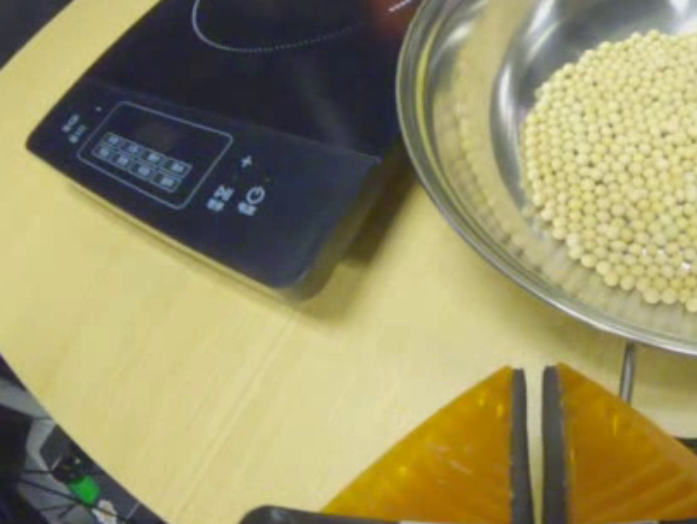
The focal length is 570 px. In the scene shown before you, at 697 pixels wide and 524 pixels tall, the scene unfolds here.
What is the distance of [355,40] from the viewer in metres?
0.269

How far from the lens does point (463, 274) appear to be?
24.0 centimetres

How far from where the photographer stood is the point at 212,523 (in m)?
0.225

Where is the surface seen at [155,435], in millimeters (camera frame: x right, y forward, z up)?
(-103, 255, -100)

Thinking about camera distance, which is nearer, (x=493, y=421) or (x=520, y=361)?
(x=493, y=421)

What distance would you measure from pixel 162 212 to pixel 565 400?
0.198 meters

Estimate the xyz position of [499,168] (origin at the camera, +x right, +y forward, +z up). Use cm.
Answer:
(6.6, 23.3, 4.7)

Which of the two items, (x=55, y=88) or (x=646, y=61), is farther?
(x=55, y=88)

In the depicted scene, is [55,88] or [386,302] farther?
[55,88]

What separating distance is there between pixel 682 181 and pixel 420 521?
0.199m

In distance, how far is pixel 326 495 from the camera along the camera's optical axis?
0.707 feet

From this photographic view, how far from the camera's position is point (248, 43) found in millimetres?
295

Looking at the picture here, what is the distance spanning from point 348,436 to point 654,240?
15.9cm

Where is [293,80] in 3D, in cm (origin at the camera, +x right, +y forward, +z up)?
(-3.2, 26.6, 10.0)

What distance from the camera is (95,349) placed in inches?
11.48

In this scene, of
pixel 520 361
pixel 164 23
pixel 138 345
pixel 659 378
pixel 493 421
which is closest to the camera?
pixel 493 421

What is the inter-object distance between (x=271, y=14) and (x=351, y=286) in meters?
0.192

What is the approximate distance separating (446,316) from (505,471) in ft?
0.445

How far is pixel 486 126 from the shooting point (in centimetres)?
23.9

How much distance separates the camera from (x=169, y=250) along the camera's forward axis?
0.304 meters

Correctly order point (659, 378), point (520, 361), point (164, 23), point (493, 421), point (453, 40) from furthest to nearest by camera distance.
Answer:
point (164, 23), point (453, 40), point (520, 361), point (659, 378), point (493, 421)

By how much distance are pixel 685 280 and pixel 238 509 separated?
0.733 feet

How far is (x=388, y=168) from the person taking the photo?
0.759ft
